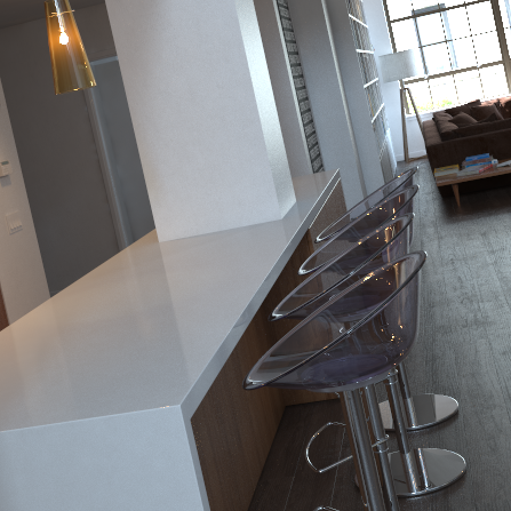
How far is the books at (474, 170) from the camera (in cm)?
963.7
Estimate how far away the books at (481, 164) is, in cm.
1001.1
